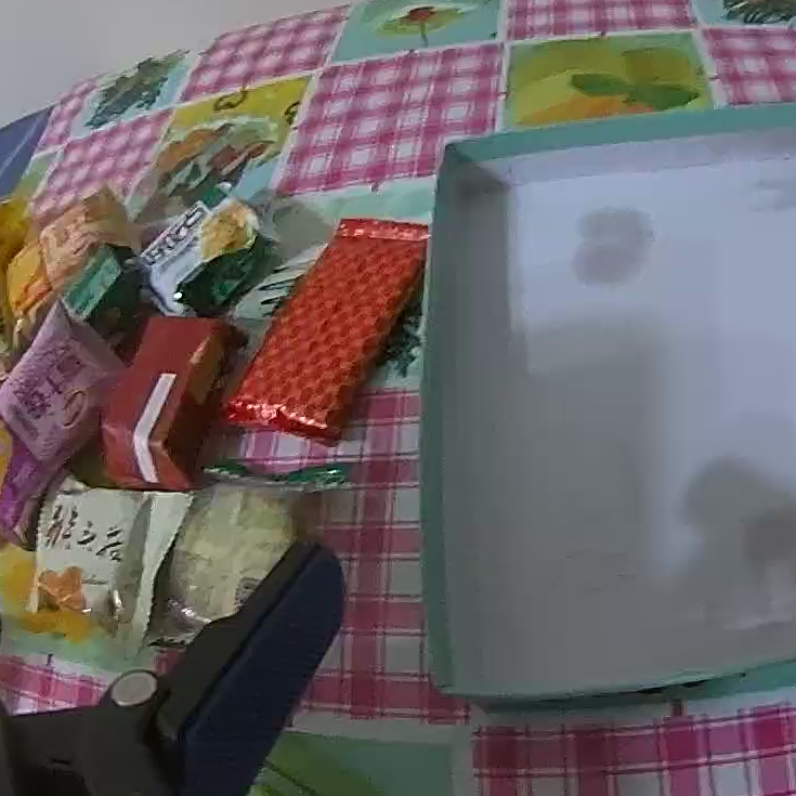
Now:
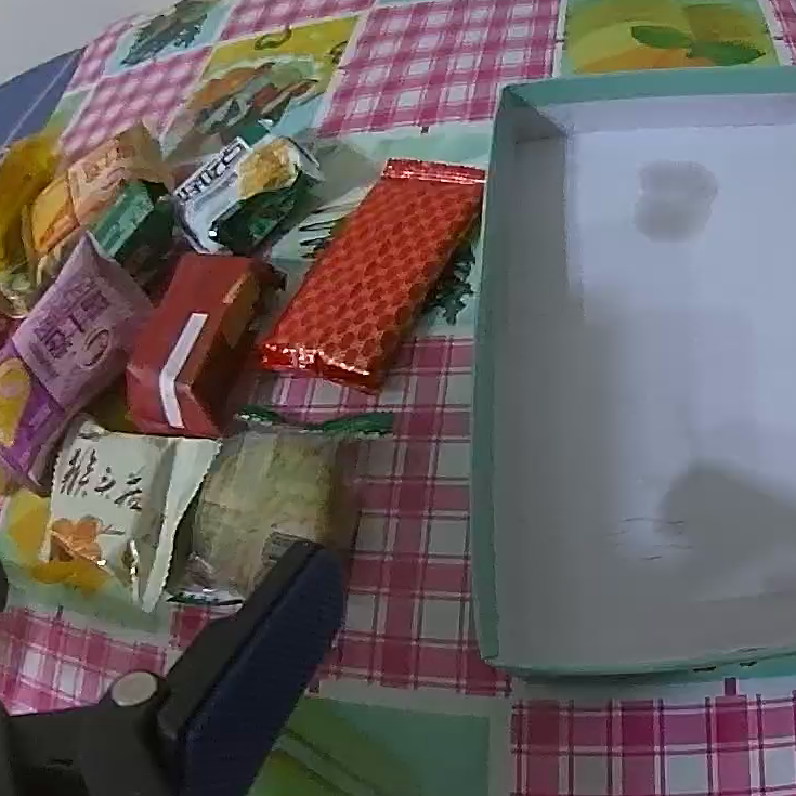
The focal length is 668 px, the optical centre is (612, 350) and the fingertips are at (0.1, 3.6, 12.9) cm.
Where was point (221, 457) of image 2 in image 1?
[194, 509]
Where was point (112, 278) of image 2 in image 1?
[84, 341]
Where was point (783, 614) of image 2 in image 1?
[728, 636]
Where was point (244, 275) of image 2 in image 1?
[208, 335]
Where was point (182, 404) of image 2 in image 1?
[155, 460]
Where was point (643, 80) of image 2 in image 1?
[580, 130]
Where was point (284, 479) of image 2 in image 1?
[252, 527]
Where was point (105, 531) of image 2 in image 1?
[89, 581]
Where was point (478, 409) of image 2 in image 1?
[426, 455]
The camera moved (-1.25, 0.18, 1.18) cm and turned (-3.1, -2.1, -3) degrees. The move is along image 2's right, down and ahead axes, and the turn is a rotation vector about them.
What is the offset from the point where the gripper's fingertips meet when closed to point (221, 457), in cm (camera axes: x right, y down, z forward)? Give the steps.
In image 1: (194, 509)
Lens distortion: too large to triangulate
Depth by eye ≈ 19.1 cm
Right of the camera ≈ -12.9 cm
Down from the camera ≈ 3.5 cm
From the fingertips = (right, down, depth) - fingertips = (-12.9, 3.5, 19.1) - (0.1, 3.6, 12.9) = (-13.0, -0.1, 6.2) cm
Would the fingertips close on that exact spot? no
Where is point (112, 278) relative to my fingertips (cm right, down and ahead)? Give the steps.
In image 1: (84, 341)
Lens distortion: too large to triangulate
Depth by eye ≈ 21.8 cm
Right of the camera ≈ -20.7 cm
Down from the camera ≈ -3.0 cm
From the fingertips = (right, down, depth) - fingertips = (-20.7, -3.0, 21.8) - (0.1, 3.6, 12.9) = (-20.8, -6.6, 8.9) cm
Would the fingertips close on that exact spot? no
